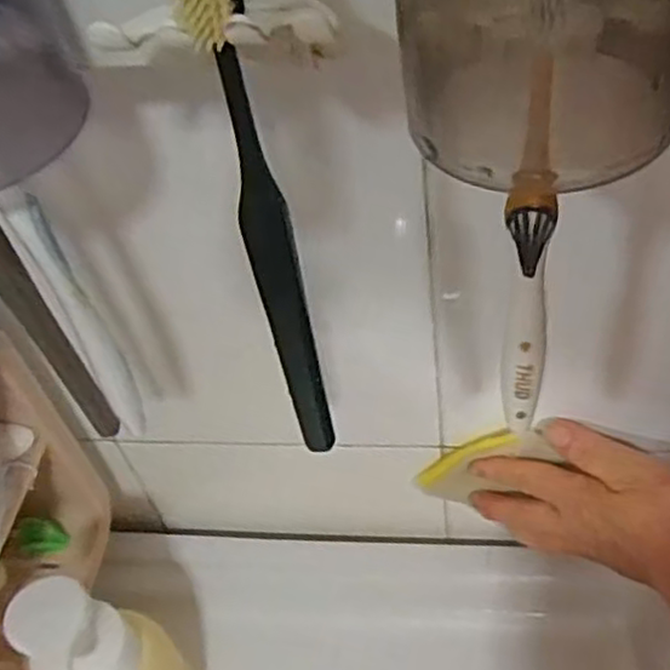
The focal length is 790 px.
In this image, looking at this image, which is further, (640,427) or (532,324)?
(640,427)

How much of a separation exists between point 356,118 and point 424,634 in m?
0.323

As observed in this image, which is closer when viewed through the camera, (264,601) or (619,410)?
(619,410)

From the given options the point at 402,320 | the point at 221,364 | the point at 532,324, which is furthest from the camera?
the point at 221,364

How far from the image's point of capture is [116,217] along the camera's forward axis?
0.372 m

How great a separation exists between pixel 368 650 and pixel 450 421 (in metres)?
0.162

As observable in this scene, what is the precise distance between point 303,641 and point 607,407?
9.57 inches

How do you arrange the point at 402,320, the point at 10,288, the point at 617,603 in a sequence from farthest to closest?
1. the point at 617,603
2. the point at 402,320
3. the point at 10,288

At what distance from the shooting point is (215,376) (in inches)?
17.27

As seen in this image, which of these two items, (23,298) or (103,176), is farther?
(103,176)

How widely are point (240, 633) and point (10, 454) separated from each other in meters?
0.187

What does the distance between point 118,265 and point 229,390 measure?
96mm

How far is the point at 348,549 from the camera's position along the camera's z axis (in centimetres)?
52.2

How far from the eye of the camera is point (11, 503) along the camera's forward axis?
411 millimetres

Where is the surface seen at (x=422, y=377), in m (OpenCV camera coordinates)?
(0.046, 0.023, 0.415)

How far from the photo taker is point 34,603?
0.357 m

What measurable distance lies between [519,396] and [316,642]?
0.933 feet

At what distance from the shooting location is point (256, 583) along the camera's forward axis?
52.2 centimetres

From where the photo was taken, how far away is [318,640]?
1.627 feet

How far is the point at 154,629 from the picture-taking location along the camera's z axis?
42.3 cm

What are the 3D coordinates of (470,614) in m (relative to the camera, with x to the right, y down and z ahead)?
(0.086, 0.177, 0.485)

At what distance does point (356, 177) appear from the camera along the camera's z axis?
33.2cm

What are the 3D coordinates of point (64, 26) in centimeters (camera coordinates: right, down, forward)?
(-8.0, -9.1, 25.0)
